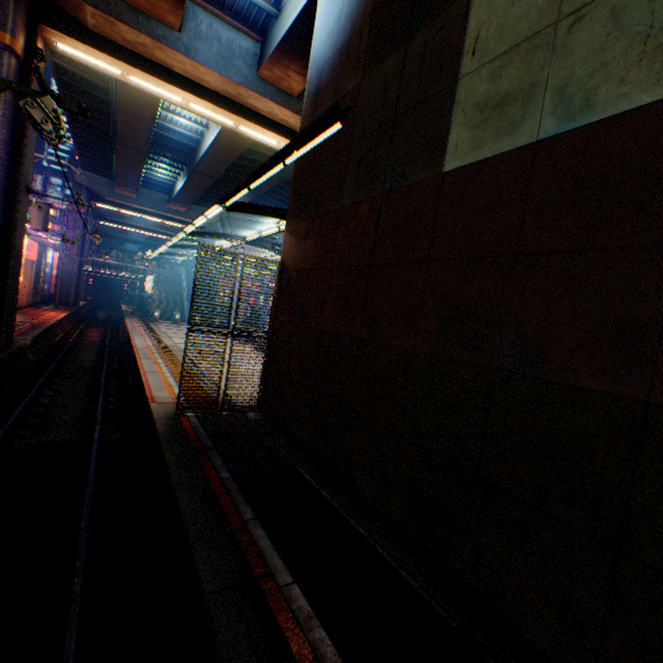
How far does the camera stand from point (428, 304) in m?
5.52

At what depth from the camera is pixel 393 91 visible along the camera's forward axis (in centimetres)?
688

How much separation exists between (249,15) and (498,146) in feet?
50.7

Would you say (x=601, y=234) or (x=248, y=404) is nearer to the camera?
(x=601, y=234)

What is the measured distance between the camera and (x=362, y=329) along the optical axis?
6902 millimetres

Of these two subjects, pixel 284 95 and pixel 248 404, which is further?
pixel 284 95

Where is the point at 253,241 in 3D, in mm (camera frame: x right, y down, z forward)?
(-4464, -5115, 18922)

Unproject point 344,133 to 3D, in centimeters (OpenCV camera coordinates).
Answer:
(32, -497, 830)

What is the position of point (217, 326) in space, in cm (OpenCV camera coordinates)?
(-338, -14, 978)

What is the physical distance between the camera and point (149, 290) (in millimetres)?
38438

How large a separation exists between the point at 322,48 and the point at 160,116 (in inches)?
760

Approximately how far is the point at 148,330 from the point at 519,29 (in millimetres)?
28251

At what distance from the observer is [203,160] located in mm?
25781

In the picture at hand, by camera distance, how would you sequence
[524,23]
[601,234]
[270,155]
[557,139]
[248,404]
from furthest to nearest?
[270,155], [248,404], [524,23], [557,139], [601,234]

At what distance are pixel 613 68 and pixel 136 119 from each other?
25.7 meters

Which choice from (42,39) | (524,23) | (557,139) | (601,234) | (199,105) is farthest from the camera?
(199,105)

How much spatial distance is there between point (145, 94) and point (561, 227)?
2267cm

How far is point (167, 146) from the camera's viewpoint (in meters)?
28.1

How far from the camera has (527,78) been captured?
4.50 metres

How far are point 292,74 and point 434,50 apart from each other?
38.0 feet

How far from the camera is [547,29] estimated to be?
4.35 metres

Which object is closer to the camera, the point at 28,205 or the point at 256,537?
the point at 256,537

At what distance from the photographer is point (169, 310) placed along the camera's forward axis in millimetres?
40812
